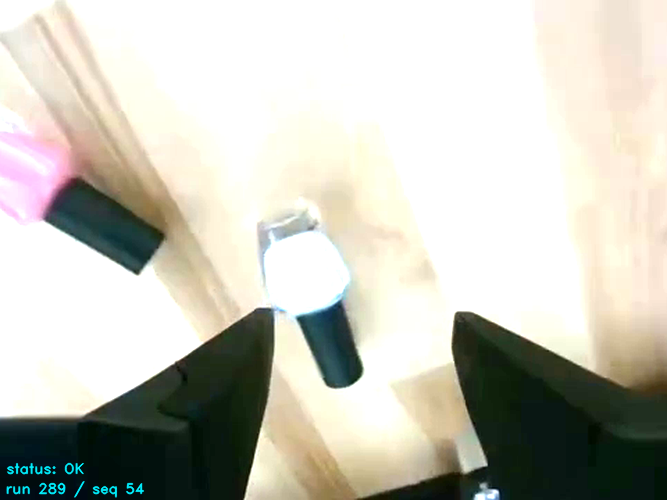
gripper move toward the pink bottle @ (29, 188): 0.09 meters to the left, 0.03 meters up, 0.02 meters forward
